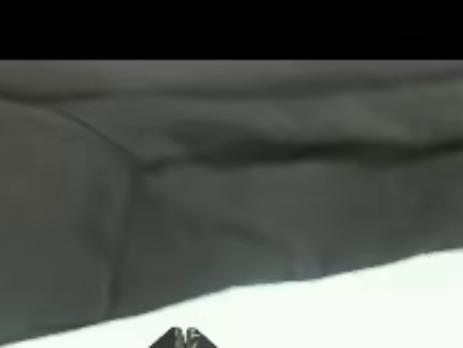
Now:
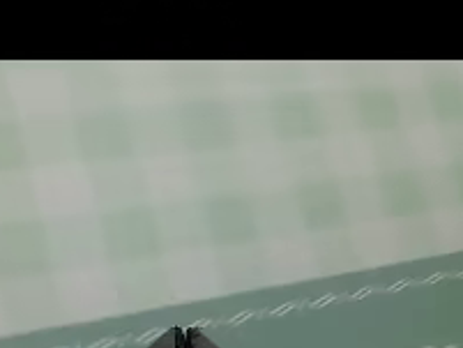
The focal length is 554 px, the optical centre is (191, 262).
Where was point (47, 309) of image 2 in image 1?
out of view
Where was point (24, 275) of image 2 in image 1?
out of view
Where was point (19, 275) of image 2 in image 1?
out of view
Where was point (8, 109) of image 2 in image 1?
out of view
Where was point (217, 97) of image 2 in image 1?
out of view
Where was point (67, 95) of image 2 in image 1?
out of view
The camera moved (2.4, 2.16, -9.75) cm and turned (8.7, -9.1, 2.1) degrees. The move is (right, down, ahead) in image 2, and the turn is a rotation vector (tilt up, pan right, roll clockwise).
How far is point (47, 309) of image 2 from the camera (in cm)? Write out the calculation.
In image 1: out of view, so can't triangulate
Depth by eye ≈ 38.3 cm
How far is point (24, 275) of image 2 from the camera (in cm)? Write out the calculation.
In image 1: out of view, so can't triangulate
Depth by eye ≈ 38.2 cm
